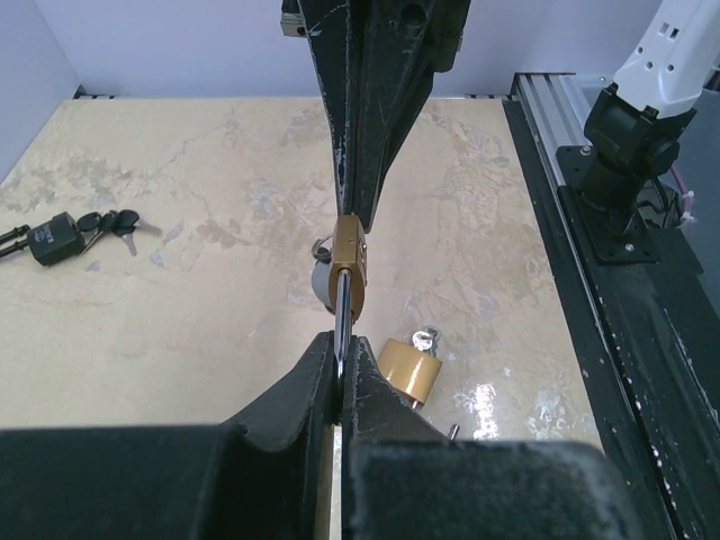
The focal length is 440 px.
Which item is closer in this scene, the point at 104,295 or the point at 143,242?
the point at 104,295

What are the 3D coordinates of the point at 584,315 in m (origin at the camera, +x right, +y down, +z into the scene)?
(0.228, 0.044, 0.458)

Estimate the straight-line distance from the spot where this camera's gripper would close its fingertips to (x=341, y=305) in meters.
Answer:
0.015

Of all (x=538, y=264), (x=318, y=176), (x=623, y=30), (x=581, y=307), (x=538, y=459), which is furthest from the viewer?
(x=623, y=30)

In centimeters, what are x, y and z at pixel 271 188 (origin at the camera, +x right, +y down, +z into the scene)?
(-12.5, -11.1, 57.2)

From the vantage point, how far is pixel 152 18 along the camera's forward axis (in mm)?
657

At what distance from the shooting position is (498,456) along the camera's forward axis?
0.033m

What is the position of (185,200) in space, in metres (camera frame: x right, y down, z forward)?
(-0.234, -0.093, 0.560)

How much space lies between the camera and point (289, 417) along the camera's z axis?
0.081 m

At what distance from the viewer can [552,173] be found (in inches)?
22.99

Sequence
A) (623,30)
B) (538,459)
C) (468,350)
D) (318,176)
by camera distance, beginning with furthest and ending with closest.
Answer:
(623,30)
(318,176)
(468,350)
(538,459)

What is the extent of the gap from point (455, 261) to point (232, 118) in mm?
412

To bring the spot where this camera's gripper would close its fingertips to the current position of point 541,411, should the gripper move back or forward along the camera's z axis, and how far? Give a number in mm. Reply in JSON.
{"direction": "forward", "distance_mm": 248}

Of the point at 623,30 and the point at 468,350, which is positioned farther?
the point at 623,30

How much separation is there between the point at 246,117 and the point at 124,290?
1.078 ft

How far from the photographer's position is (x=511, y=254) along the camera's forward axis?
504 mm

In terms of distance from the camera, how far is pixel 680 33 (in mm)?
367

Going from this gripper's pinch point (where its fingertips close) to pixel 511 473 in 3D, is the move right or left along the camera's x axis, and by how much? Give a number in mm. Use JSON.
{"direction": "right", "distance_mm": 19}

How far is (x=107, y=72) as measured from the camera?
28.61 inches

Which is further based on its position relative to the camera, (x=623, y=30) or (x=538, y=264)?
(x=623, y=30)

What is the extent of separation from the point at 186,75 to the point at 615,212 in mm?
684

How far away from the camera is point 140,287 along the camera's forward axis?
1.576ft

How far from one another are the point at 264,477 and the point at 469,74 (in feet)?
2.570

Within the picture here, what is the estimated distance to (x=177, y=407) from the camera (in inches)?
15.78

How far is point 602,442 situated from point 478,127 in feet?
1.484

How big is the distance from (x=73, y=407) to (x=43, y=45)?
0.585 meters

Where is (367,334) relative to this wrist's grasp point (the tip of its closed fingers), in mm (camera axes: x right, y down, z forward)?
(8, 37, 296)
